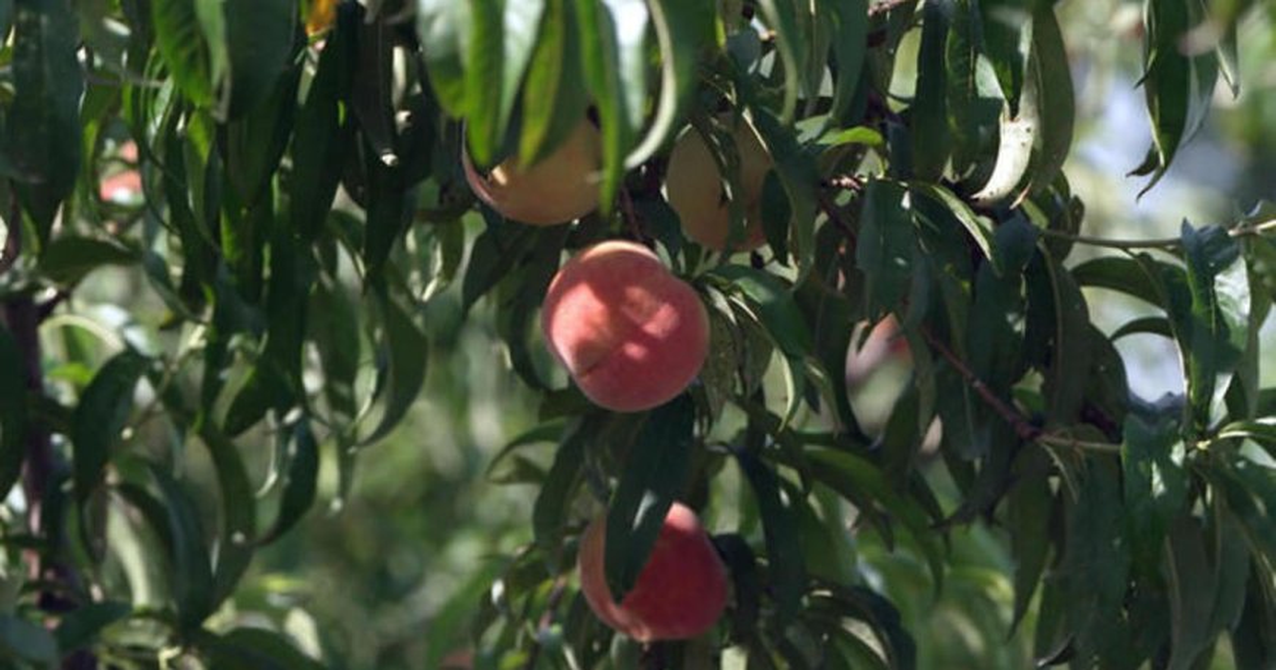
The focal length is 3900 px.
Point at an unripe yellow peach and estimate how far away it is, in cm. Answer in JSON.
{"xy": [546, 182], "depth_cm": 155.9}
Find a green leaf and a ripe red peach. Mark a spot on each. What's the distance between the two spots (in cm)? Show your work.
Green leaf: at (1210, 317), depth ~ 161.4 cm
Ripe red peach: at (625, 326), depth ~ 157.8 cm
Difference across the image ~ 24.2 cm
Depth difference = 161.4 - 157.8 = 3.6 cm
Total distance = sqrt(difference across the image**2 + depth difference**2) = sqrt(24.2**2 + 3.6**2) = 24.5 cm
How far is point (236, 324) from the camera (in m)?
1.873
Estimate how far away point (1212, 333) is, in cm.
161.2
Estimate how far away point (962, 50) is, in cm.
158.1
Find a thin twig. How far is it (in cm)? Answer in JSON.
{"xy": [1011, 411], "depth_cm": 172.5}
